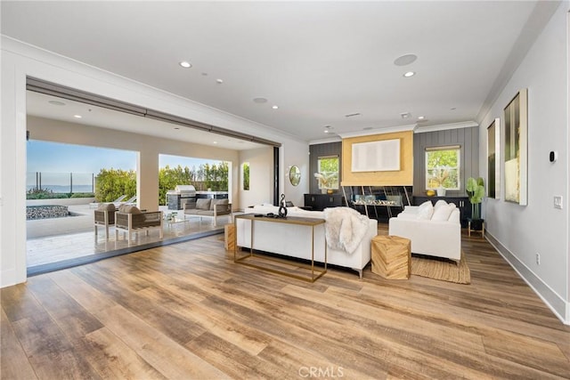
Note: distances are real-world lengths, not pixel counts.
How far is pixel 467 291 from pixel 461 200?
440 centimetres

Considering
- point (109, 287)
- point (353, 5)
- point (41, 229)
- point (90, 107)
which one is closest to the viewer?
point (353, 5)

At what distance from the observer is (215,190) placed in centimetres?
1245

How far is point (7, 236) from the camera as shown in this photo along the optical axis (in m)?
2.85

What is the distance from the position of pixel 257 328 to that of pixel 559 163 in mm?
3091

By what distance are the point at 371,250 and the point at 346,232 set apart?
1.84 ft

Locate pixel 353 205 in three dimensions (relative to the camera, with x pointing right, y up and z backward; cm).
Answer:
(228, -51, -809)

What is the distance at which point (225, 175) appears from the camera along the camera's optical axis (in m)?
12.3

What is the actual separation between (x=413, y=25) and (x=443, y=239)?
2975mm

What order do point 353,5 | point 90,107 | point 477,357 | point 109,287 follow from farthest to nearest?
point 90,107
point 109,287
point 353,5
point 477,357

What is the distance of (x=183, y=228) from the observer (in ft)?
21.9

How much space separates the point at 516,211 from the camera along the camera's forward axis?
11.2 ft

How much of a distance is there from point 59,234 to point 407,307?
7277 millimetres

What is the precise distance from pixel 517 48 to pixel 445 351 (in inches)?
141

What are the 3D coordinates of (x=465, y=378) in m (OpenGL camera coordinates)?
(1.11, -1.16, -1.49)

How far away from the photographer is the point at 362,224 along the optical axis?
3160 millimetres

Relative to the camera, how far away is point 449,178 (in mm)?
6902

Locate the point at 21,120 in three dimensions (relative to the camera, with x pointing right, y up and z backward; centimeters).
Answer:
(-320, 84, -293)

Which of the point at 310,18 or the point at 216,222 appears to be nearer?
the point at 310,18

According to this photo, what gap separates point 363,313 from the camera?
2250mm

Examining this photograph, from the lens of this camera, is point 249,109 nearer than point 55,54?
No

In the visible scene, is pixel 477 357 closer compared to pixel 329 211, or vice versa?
pixel 477 357

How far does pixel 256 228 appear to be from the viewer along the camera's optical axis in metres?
4.15
